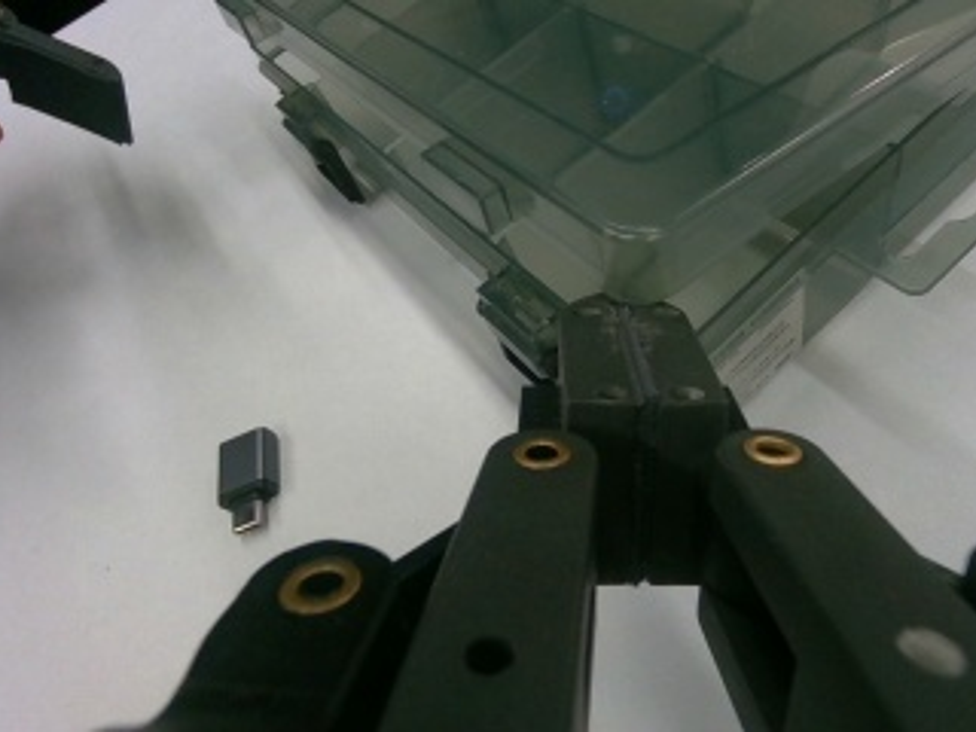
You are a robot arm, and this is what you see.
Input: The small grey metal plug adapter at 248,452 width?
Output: approximately 1.5 cm
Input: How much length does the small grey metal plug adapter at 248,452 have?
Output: approximately 2.5 cm
